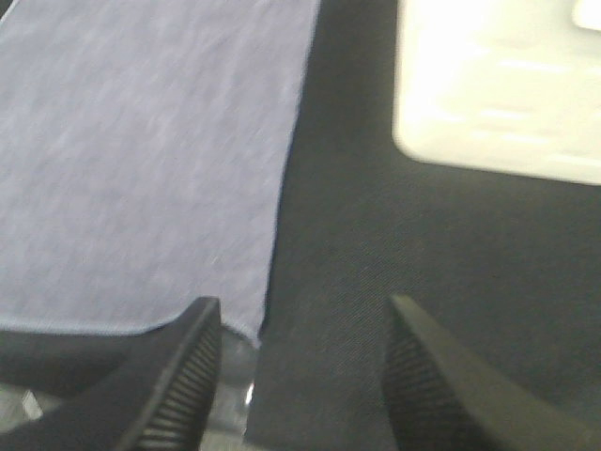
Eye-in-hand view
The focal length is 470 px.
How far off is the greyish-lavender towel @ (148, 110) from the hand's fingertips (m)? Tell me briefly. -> The distance separating the greyish-lavender towel @ (148, 110) from the fingertips is 0.383 m.
